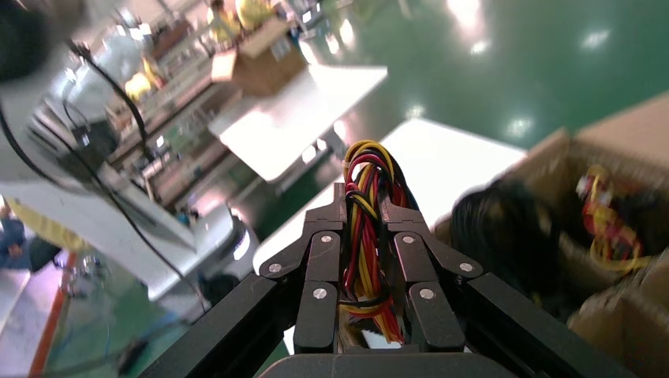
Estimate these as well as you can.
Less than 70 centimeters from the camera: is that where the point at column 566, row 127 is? no
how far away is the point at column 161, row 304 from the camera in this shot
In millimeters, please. about 1772 millimeters
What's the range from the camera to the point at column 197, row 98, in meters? about 2.018 meters
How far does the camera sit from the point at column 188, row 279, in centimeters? about 173.3 centimeters
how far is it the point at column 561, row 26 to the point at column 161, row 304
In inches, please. about 106.1 inches
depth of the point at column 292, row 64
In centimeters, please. about 172.2 centimeters
